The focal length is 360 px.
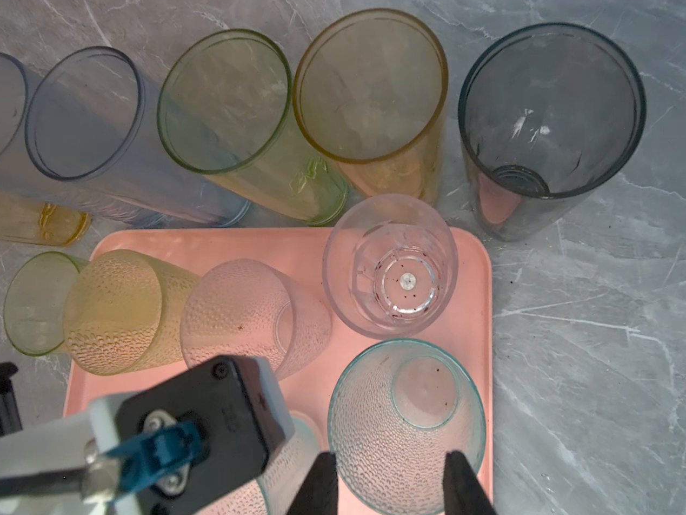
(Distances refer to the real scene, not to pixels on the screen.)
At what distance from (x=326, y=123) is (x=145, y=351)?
175 mm

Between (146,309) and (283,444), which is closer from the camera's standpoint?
(283,444)

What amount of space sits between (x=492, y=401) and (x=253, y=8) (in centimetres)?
43.5

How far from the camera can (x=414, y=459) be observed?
0.174 m

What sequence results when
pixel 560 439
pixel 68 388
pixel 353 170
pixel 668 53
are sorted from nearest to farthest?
1. pixel 353 170
2. pixel 560 439
3. pixel 668 53
4. pixel 68 388

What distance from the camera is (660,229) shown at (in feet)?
0.817

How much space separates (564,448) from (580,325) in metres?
0.086

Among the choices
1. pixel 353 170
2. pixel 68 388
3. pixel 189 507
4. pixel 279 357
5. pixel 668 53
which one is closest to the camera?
pixel 189 507

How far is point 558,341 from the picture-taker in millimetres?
259

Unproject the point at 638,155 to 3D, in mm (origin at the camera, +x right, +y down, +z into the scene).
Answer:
(239, -77, 263)

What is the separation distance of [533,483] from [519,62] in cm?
26.5

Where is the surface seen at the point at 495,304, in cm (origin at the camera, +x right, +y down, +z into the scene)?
(12.5, 3.5, 27.9)

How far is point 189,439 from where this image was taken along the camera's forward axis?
0.098m

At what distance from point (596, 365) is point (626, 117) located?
0.576 ft

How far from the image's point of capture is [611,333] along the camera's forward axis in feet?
0.812

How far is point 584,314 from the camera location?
25.6cm

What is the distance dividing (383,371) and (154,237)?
297 millimetres

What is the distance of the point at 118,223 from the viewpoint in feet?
1.360

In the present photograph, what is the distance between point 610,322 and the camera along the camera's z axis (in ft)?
0.817

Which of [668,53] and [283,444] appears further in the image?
[668,53]

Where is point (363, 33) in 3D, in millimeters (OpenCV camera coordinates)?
(13, -115, 204)

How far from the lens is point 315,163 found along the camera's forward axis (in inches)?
9.89

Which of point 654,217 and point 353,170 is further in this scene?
point 654,217
